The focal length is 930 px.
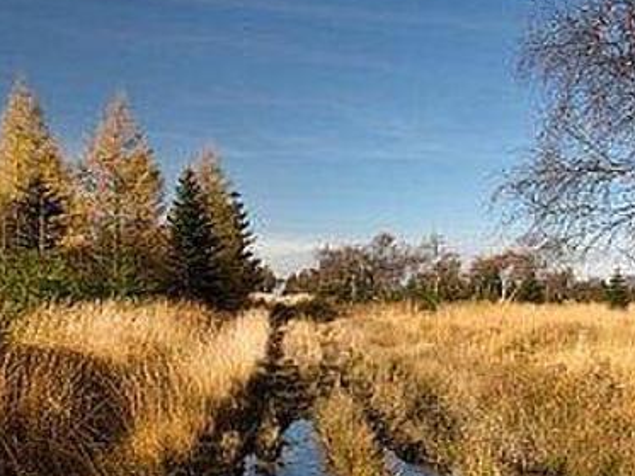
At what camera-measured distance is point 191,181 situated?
33.2 meters

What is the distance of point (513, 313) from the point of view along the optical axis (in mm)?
29913

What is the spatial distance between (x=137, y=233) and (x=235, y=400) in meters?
20.3

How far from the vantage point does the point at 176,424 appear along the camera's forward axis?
872 centimetres

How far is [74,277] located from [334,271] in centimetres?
5439

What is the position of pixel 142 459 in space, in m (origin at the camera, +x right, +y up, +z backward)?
(-1.44, -1.82, -7.42)

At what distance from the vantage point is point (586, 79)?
43.2 ft

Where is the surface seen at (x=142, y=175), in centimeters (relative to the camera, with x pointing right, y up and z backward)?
(-617, 213, -3287)

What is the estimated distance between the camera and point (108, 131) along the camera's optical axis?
108 ft

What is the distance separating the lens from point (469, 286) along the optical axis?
49.7m

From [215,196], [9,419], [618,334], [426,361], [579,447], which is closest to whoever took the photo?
[9,419]

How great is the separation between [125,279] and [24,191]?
10.3m

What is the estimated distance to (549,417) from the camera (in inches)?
415

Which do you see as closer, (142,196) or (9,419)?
(9,419)

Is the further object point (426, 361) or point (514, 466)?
point (426, 361)

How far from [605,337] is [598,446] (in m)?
11.4

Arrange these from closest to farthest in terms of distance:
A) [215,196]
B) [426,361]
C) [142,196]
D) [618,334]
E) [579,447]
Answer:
[579,447], [426,361], [618,334], [142,196], [215,196]

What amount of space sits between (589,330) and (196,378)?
44.3 feet

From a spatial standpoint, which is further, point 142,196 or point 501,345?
point 142,196

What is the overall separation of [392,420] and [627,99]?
17.7ft

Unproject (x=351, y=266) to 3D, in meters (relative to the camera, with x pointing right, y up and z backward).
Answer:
(2.46, -2.17, -69.01)

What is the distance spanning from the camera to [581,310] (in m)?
32.6

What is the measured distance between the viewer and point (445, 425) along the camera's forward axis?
451 inches
